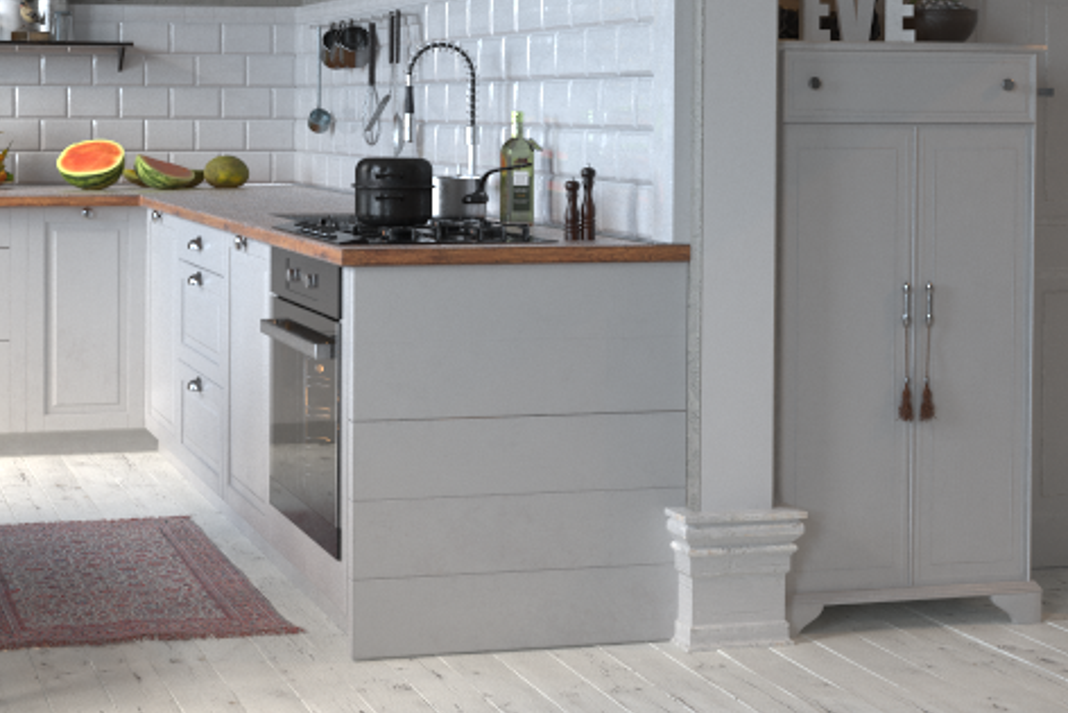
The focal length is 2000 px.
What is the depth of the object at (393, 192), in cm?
438.6
